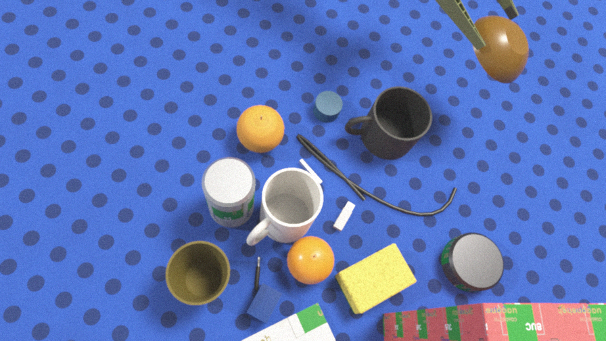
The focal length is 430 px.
Prompt: If I'm looking through this camera, how far away is the plug seen at (343, 216) (centimeters)? Tell me briefly.
Response: 65.5 cm from the camera.

Prompt: In terms of distance to the camera, which is greater: the surface at (308, 222) or the can seen at (472, 262)? Answer in a sentence.
Response: The can seen at (472, 262), it's more distant.

Prompt: Distance of the surface at (328, 114) from camera < 39 cm?
Response: no

Prompt: depth of the cup seen at (197, 273)
(in centimeters) Answer in a sentence.
Response: The depth is 60.6 cm.

Prompt: Find the distance between the sponge seen at (375, 279) and the camera. (in centimeters) Tell me briefly.
Response: Roughly 59.9 cm.

Prompt: How far is the surface at (315, 314) from where the picture was taken (centimeters)? Answer in a sentence.
Response: That's 60.0 cm.

Prompt: distance between the sponge seen at (375, 279) and the can seen at (472, 262) (centimeters)? Tell me briefly.
Response: roughly 15.0 cm

Prompt: Which is nearer to us in this shot, the surface at (427, 126) or the surface at (216, 189)? Answer in a sentence.
Response: The nearer one is the surface at (216, 189).

